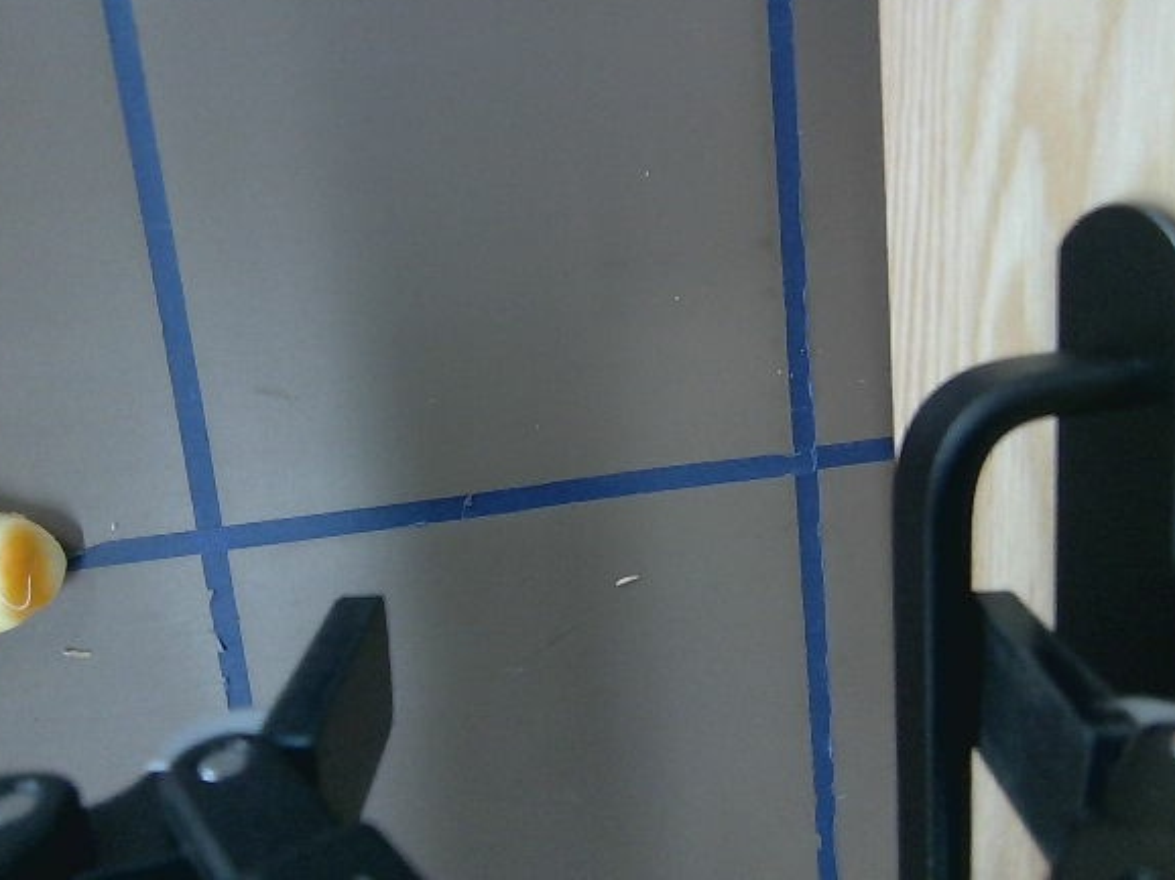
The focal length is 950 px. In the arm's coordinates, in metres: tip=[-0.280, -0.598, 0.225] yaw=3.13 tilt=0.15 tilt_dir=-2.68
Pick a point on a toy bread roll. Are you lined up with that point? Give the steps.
Toy bread roll: pixel (3, 566)
Spot straight below the gripper: (571, 414)
Error right in the image ≈ -0.204 m
Error up in the image ≈ -0.042 m
Image right, in the arm's axes = (cos(yaw), sin(yaw)) = (cos(3.13), sin(3.13)) = (-1.000, 0.012)
Image up, in the arm's axes = (-sin(yaw), cos(yaw)) = (-0.012, -1.000)
Move = error right × image right + error up × image up = -0.204 × (-1.000, 0.012) + (-0.042) × (-0.012, -1.000) = (0.205, 0.040) m
New position = tip + move = (-0.280, -0.598) + (0.205, 0.040) = (-0.075, -0.558) m
Distance to move = √(0.205² + 0.040²) = 0.209 m
Lined up (within 0.02 m)? 0.209 ≥ 0.02, so no
